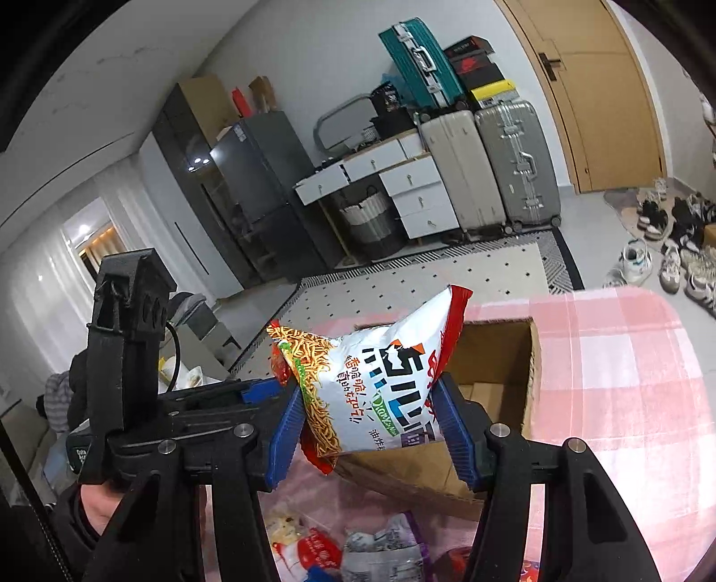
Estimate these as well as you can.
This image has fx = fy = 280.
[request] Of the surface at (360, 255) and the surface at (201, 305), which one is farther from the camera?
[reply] The surface at (360, 255).
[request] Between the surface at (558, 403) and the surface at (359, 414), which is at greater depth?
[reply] The surface at (558, 403).
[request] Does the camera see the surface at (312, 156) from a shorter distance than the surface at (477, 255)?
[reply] No.
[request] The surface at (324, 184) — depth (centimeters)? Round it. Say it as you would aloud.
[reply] Two hundred ten centimetres.
